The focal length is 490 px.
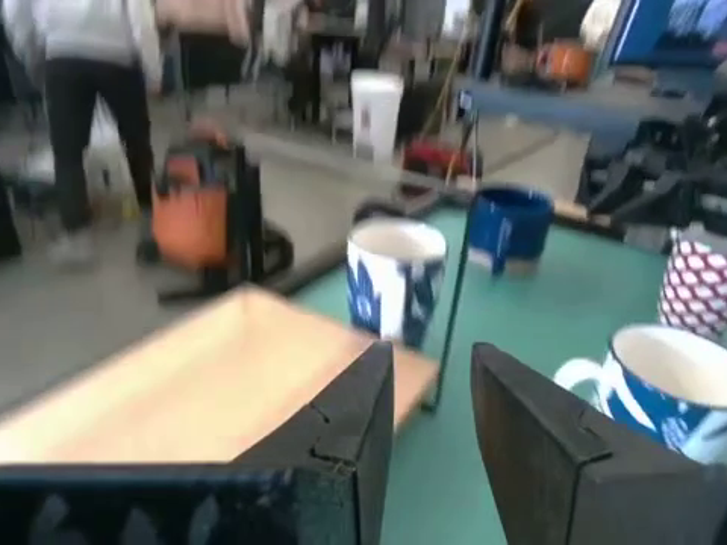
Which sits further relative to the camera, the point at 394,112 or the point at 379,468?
the point at 394,112

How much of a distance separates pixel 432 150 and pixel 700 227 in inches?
117.56

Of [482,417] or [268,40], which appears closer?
[482,417]

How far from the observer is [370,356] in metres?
0.097

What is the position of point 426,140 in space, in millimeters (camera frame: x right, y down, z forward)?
(458, -958, 3537)

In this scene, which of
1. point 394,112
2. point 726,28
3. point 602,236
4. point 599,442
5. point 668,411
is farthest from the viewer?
point 394,112

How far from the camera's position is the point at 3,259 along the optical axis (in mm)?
2175

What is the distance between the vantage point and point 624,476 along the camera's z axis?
51 millimetres

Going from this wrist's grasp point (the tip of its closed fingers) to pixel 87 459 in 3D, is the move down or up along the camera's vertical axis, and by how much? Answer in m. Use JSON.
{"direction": "down", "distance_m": 0.084}

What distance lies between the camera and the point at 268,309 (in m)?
0.420

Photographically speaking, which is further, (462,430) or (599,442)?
(462,430)

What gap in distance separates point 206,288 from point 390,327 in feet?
6.003

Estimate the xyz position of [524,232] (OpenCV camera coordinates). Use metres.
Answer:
(0.189, -0.047, 0.565)

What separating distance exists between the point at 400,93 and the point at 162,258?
222.4cm

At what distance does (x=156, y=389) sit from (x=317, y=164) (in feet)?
12.188

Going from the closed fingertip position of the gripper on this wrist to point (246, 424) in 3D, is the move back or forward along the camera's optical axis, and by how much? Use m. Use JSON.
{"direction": "forward", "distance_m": 0.198}

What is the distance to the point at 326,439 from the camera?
6.4cm

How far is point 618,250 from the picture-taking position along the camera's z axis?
670mm

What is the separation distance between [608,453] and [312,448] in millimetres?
37

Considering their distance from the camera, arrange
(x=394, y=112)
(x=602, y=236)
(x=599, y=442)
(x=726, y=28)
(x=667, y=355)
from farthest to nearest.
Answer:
(x=394, y=112), (x=726, y=28), (x=602, y=236), (x=667, y=355), (x=599, y=442)

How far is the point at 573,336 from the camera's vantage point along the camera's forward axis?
18.99 inches

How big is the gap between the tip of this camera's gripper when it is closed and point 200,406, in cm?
25.1

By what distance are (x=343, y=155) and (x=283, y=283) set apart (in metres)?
3.788

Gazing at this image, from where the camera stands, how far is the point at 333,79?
423.0cm

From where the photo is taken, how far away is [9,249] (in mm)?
2190

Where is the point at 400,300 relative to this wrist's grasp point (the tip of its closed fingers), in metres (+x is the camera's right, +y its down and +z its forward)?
(0.014, 0.002, 0.282)

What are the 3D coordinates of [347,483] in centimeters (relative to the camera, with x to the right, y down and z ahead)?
(-0.2, 2.3, 5.4)
